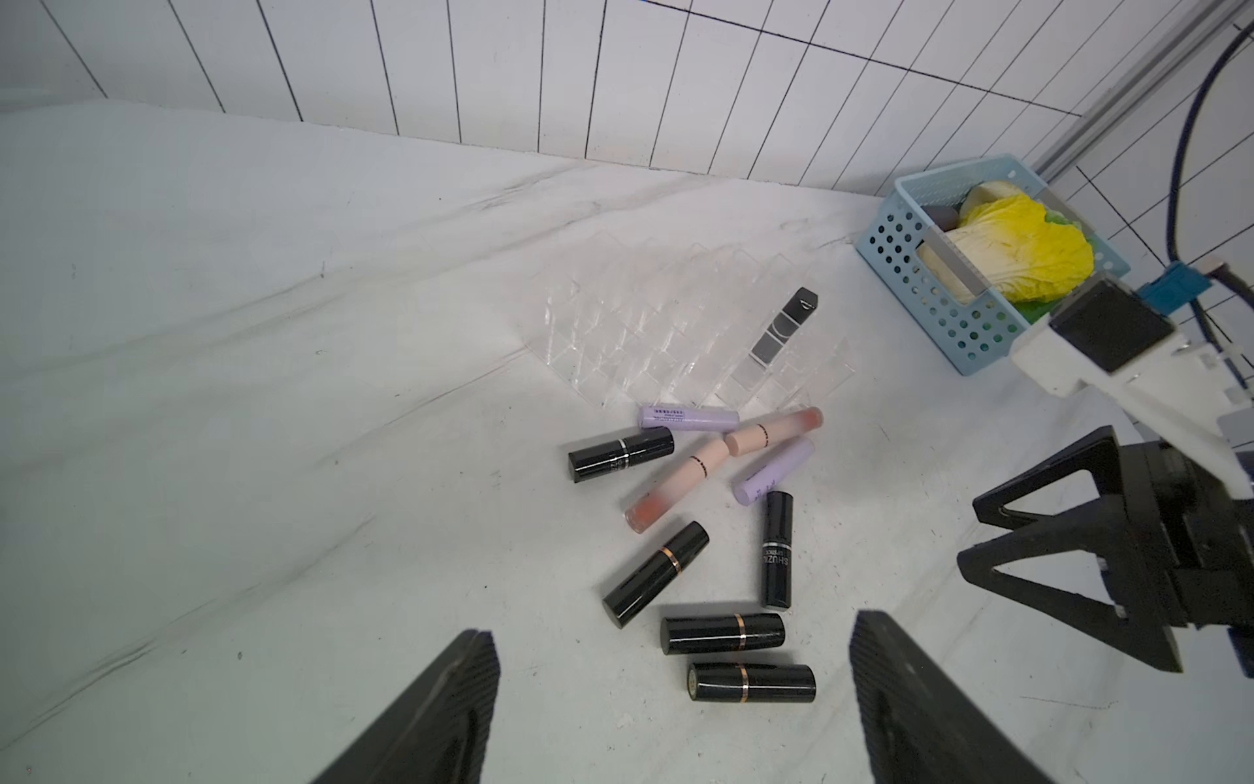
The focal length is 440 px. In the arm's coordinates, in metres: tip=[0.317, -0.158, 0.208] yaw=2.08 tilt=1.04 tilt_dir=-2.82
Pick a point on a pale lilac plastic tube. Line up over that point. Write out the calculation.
Pale lilac plastic tube: pixel (799, 450)
Where the gripper would land: (549, 665)
Error right in the image: about 0.184 m
Error up in the image: about 0.142 m
Image right, in the arm's axes = (cos(yaw), sin(yaw)) = (cos(2.08), sin(2.08)) = (-0.487, 0.873)
Image up, in the arm's axes = (-sin(yaw), cos(yaw)) = (-0.873, -0.487)
Move = error right * image right + error up * image up = 0.184 * (-0.487, 0.873) + 0.142 * (-0.873, -0.487) = (-0.214, 0.091) m
Target = tip + move = (0.317, -0.158) + (-0.214, 0.091) = (0.103, -0.067) m
Distance to move = sqrt((-0.214)^2 + 0.091^2) = 0.233 m
Already lined up (within 0.02 m)? 0.233 >= 0.02, so no
